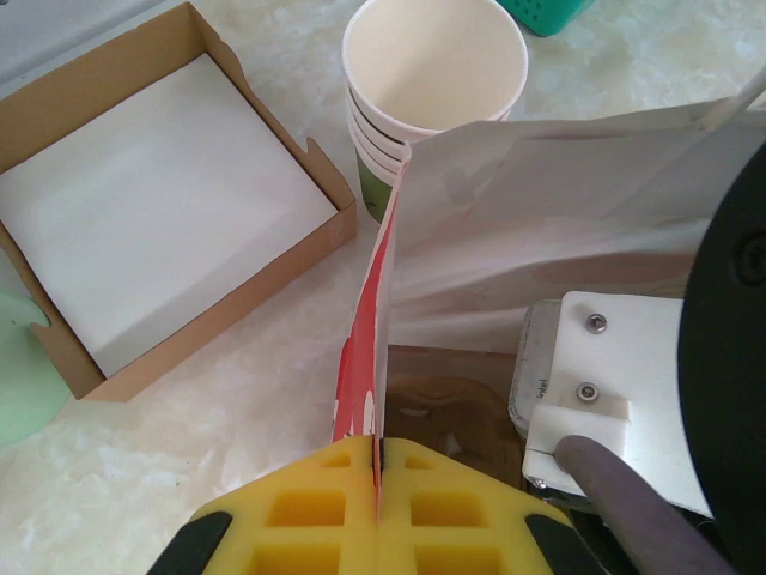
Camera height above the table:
33.7 cm
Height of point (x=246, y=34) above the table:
0.0 cm
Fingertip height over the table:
23.8 cm
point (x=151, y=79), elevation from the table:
1.6 cm
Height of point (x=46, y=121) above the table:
3.0 cm
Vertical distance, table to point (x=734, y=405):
28.5 cm
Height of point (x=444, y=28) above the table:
13.6 cm
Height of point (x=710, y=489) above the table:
28.0 cm
